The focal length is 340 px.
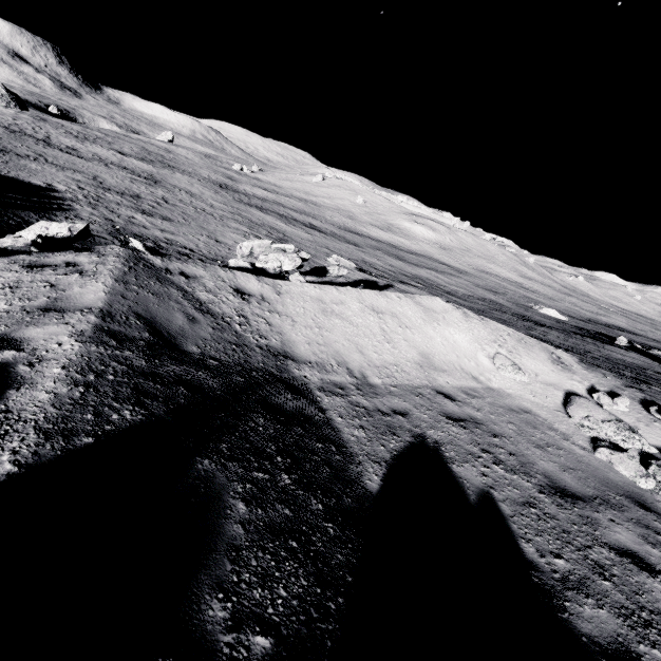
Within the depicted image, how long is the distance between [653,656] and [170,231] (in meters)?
34.3

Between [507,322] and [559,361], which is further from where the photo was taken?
[507,322]

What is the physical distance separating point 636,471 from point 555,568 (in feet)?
14.4

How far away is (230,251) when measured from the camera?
3063 cm

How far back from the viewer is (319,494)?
4141 mm

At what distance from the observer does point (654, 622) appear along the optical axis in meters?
4.04

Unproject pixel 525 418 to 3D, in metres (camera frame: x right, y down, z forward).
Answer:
(4.82, 2.18, 8.38)

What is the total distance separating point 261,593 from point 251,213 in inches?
2206

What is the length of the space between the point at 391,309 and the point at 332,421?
5.61 metres

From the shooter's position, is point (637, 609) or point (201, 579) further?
point (637, 609)

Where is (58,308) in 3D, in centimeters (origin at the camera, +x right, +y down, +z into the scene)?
(-434, -35, 538)

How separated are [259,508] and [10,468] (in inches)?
84.7

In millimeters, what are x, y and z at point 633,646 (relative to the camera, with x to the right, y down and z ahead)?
(3282, 3428, 3684)

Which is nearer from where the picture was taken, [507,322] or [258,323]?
[258,323]

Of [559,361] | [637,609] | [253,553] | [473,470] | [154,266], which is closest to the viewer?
[253,553]

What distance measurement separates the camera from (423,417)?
704 centimetres

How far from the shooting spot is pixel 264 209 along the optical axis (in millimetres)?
62236

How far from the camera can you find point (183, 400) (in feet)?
14.8

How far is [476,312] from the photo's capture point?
3941cm

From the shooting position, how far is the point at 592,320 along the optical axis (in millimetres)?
75271

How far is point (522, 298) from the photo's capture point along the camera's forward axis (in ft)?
233

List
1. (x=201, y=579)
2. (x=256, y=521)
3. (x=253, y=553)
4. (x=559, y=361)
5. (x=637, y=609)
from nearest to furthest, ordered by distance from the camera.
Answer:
(x=201, y=579), (x=253, y=553), (x=256, y=521), (x=637, y=609), (x=559, y=361)

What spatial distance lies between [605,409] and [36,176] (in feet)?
147
